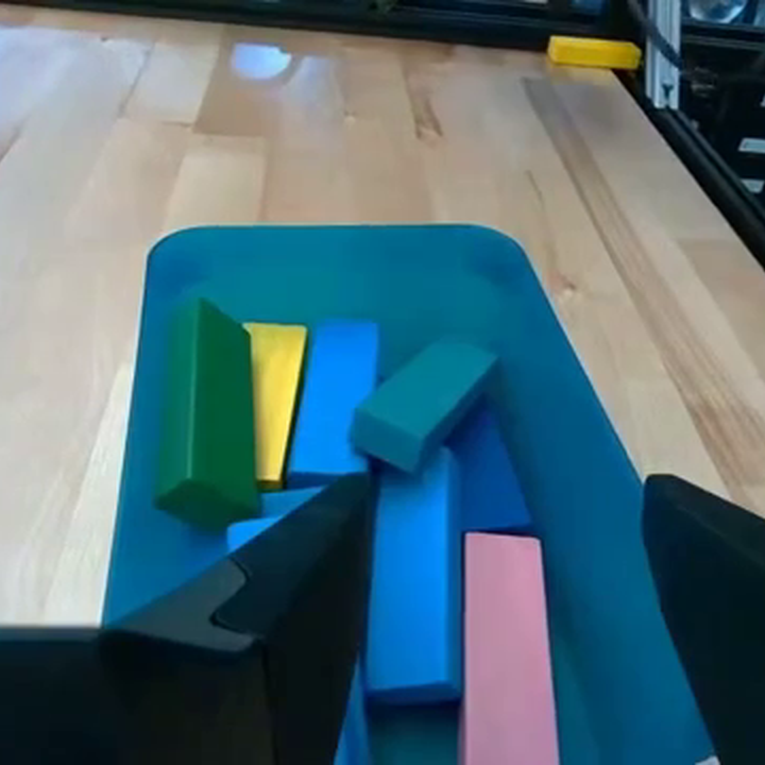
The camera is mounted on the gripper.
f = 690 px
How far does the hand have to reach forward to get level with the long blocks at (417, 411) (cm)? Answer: About 10.1 cm
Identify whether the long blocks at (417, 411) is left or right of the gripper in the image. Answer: Left
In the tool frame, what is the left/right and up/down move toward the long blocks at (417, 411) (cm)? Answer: Left 1.4 cm, down 2.3 cm
